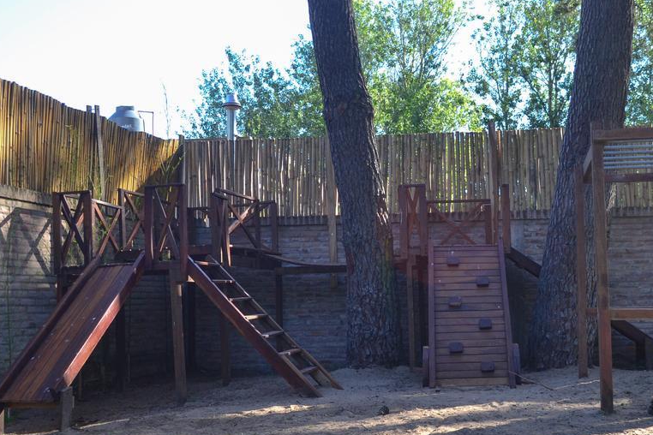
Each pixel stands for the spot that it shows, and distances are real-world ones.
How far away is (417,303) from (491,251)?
1313mm

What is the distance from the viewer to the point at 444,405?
788 cm

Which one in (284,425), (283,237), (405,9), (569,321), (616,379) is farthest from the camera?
(405,9)

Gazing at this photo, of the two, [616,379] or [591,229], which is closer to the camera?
[616,379]

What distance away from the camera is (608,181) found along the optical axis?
27.6ft

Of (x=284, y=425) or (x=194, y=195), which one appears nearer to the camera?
(x=284, y=425)

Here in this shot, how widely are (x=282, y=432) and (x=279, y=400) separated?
178 centimetres

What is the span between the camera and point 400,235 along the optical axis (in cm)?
1162

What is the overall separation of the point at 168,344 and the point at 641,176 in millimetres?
7409

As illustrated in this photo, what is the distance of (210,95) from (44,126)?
89.0ft

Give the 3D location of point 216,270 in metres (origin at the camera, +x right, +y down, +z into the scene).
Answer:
(-1.33, 0.64, 10.49)

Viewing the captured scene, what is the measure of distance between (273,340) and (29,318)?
9.46ft

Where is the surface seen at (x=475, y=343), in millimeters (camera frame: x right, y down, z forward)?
(1707, 1451, 9946)

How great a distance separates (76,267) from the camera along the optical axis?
34.4ft

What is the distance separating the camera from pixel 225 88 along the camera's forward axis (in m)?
36.5

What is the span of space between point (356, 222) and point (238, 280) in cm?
280

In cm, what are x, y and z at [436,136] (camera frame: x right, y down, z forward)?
(163, -120, 1299)

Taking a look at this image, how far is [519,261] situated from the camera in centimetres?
1175

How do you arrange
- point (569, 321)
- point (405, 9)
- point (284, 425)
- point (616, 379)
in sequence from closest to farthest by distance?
1. point (284, 425)
2. point (616, 379)
3. point (569, 321)
4. point (405, 9)

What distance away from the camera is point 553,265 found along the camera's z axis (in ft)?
35.0

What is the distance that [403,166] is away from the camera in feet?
42.8

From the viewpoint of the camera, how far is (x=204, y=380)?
12141 mm

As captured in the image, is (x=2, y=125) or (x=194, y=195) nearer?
(x=2, y=125)
